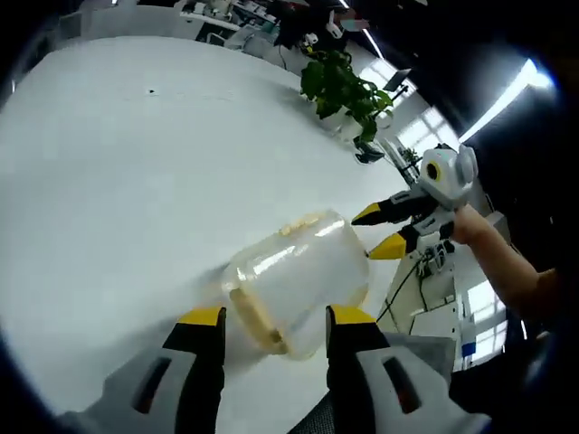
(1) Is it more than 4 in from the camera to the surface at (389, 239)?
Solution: yep
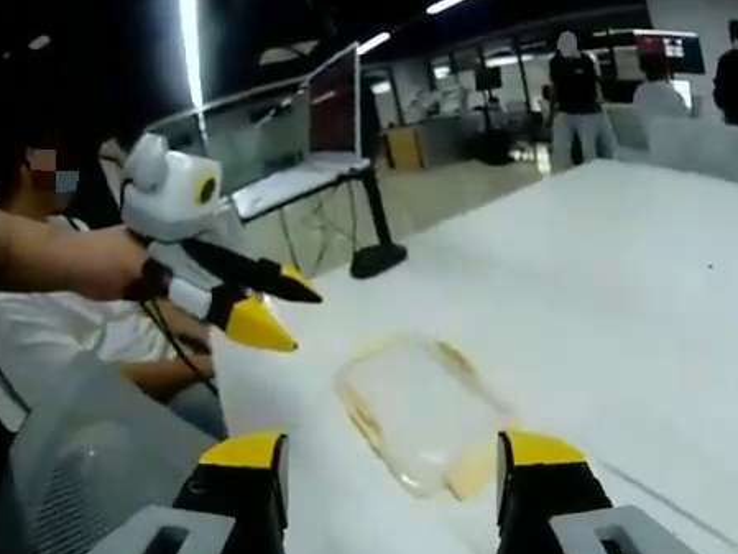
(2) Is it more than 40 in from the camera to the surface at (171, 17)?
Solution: yep
